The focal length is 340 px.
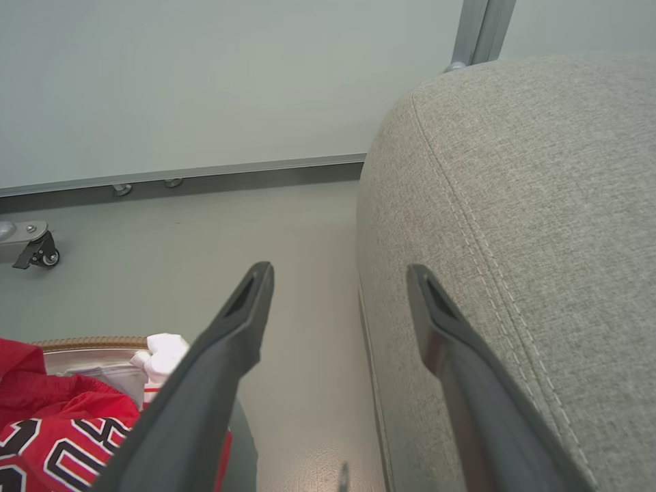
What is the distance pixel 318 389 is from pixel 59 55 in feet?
2.015

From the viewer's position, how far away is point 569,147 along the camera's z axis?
0.629 ft

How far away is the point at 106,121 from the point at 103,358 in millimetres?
414

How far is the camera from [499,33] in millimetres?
513

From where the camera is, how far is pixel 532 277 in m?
0.157

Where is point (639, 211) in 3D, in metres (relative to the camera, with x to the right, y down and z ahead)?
(0.149, -0.016, 0.155)

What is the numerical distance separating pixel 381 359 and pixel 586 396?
0.158 meters

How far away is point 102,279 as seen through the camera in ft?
1.927

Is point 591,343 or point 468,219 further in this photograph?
point 468,219

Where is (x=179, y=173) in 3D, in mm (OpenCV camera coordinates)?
(-293, -143, 657)

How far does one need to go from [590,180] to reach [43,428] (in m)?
0.435

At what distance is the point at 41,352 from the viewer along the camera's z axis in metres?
0.316

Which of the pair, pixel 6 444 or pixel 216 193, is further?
pixel 216 193

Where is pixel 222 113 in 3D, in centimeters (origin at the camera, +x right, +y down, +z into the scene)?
(-18.2, -22.9, 57.2)

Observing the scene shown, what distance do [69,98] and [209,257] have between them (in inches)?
13.43

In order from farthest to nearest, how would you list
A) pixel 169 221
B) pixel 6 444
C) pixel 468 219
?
pixel 169 221 > pixel 6 444 > pixel 468 219

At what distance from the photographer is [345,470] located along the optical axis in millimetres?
392

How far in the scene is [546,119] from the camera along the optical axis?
8.33 inches

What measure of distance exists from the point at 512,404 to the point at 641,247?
0.451 feet

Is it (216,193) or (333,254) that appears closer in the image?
(333,254)

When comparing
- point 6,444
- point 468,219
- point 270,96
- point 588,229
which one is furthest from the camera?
point 270,96

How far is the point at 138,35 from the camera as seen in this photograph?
46.9 cm

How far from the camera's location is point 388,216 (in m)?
0.259
